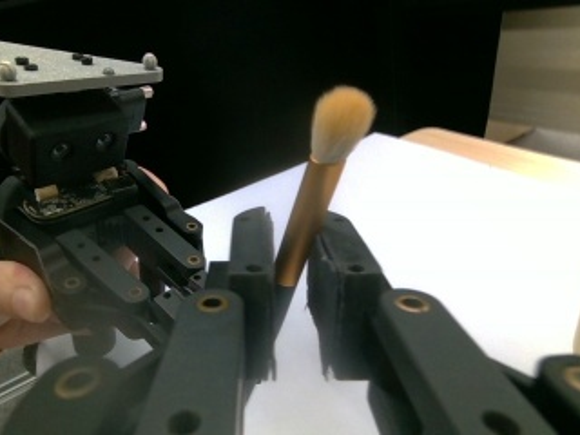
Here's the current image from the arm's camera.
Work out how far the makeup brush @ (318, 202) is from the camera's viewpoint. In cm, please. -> ~8.9 cm
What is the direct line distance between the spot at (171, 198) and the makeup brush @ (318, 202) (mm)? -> ~111 mm
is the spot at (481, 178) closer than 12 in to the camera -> nope
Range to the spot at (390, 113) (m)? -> ~1.334 m
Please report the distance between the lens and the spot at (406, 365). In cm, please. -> ~5.9 cm
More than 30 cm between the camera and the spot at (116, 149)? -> nope
